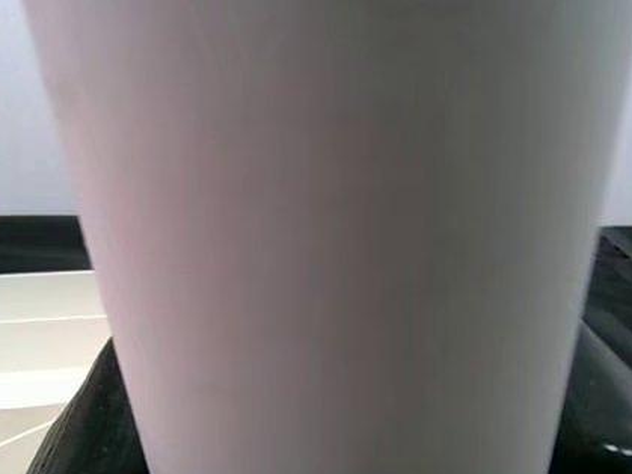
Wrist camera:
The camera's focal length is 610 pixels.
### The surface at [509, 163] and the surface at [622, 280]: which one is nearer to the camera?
The surface at [509, 163].

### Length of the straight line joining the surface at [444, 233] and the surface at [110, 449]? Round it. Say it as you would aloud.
Four centimetres.

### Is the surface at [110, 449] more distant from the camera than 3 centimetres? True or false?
True.

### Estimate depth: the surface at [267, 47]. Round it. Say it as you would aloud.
Four centimetres.

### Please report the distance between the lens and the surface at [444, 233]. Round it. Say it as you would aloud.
Five centimetres.

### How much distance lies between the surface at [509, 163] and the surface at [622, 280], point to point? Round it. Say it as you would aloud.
Fifty-five centimetres.

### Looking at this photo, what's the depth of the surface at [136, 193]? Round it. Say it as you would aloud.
Five centimetres.

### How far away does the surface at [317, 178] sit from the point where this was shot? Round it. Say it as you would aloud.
Four centimetres.

